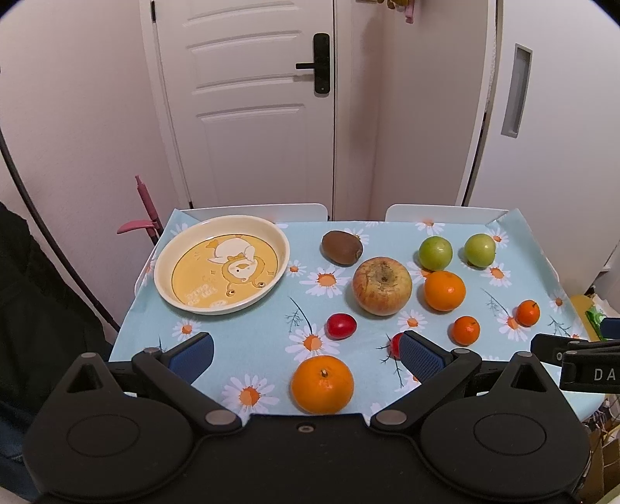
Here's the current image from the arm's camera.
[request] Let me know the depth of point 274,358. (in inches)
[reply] 12.6
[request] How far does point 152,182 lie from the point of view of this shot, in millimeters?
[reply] 1142
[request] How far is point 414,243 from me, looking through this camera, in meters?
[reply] 0.460
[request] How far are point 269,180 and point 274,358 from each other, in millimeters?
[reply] 1194
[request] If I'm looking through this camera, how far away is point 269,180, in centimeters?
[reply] 137.4
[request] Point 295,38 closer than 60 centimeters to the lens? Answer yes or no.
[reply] no
